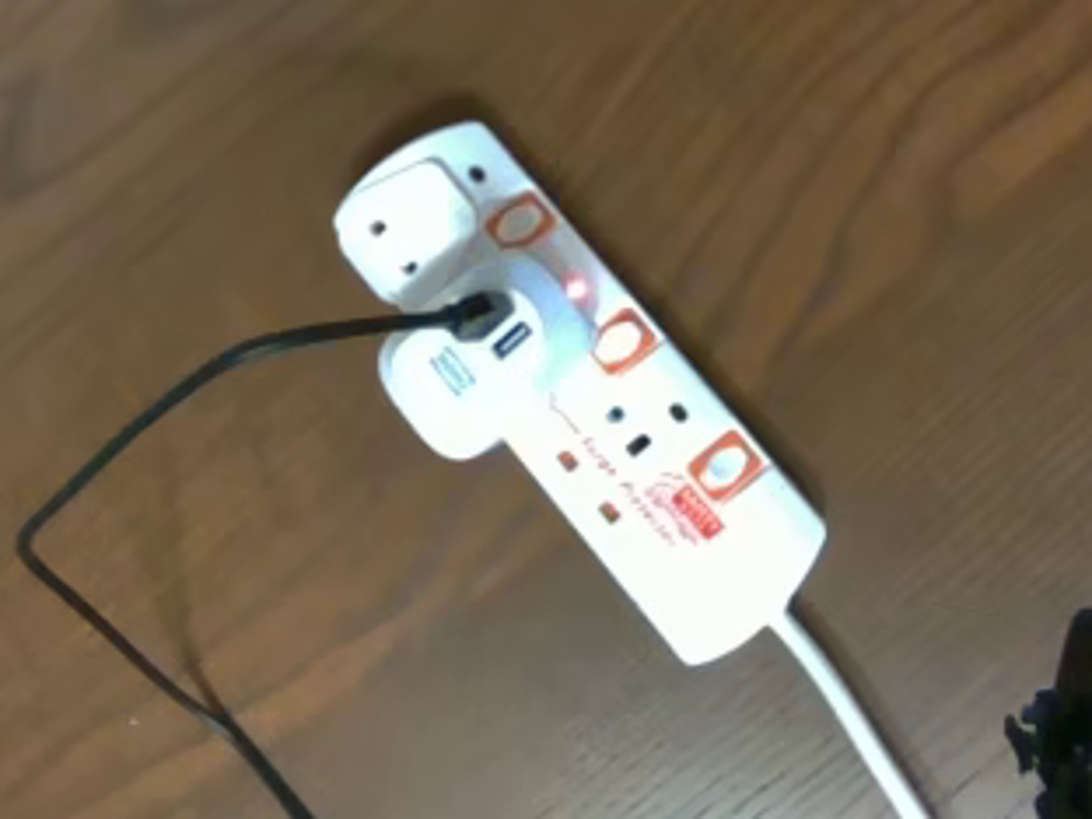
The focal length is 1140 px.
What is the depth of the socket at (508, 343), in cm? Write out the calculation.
Real span ≈ 20.4 cm
Edges: (365, 180), (757, 628)
Span in the image = √((757 - 365)² + (628 - 180)²) = 595 px
Depth = focal length · real span / span in the image = 1140 · 20.4 / 595 = 39.1 cm
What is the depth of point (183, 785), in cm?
45.6
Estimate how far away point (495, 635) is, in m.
0.422
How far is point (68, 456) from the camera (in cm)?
47.6
